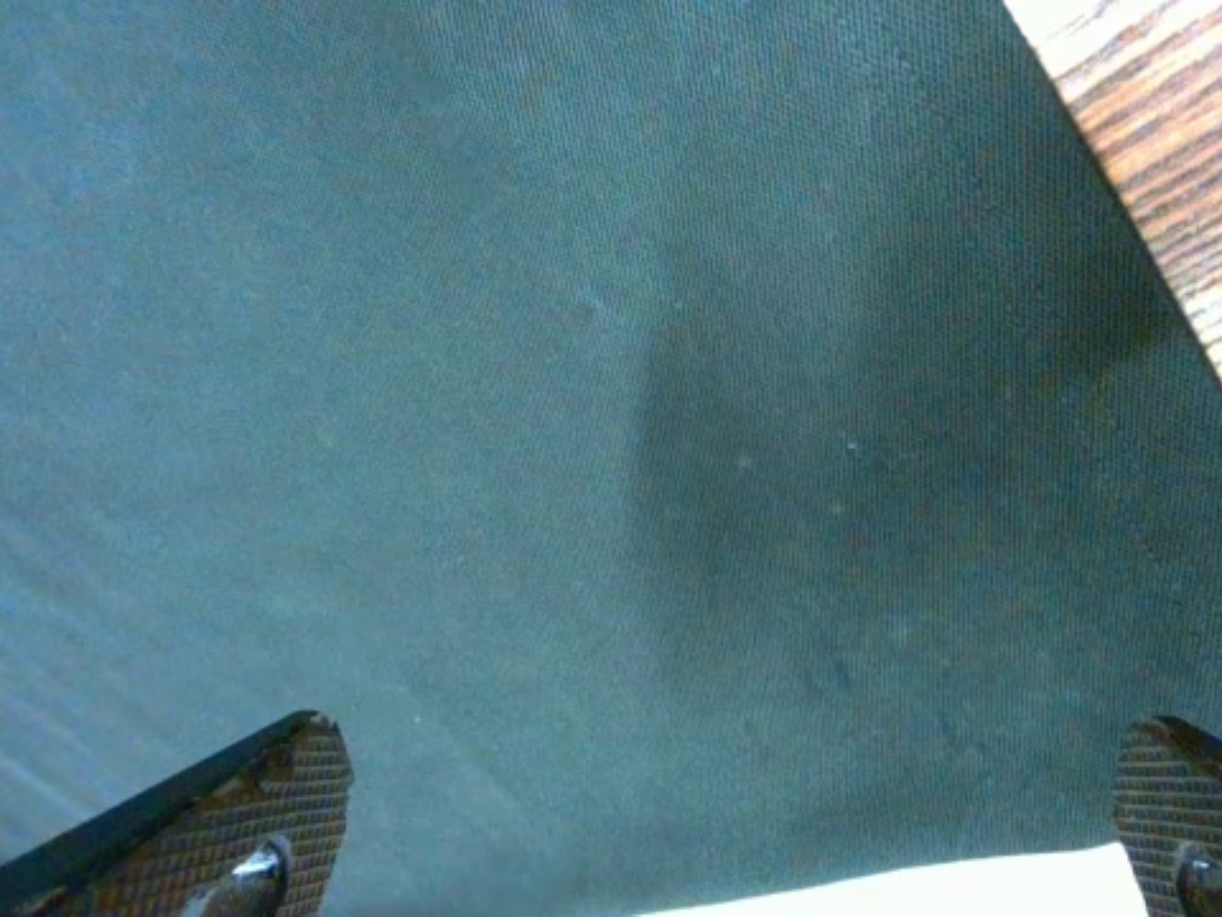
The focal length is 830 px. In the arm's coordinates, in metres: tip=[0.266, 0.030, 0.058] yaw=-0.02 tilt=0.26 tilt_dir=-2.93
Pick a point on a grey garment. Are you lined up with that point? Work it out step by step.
Grey garment: at (576, 403)
Where the gripper would land: (823, 478)
Error right in the image: about -0.049 m
Error up in the image: about 0.009 m
Image right, in the arm's axes = (cos(yaw), sin(yaw)) = (cos(-0.02), sin(-0.02)) = (1.000, -0.020)
Image up, in the arm's axes = (-sin(yaw), cos(yaw)) = (0.020, 1.000)
Move = error right * image right + error up * image up = -0.049 * (1.000, -0.020) + 0.009 * (0.020, 1.000) = (-0.049, 0.010) m
Target = tip + move = (0.266, 0.030) + (-0.049, 0.010) = (0.217, 0.040) m
Distance to move = sqrt((-0.049)^2 + 0.010^2) = 0.050 m
Lined up (within 0.02 m)? 0.050 >= 0.02, so no
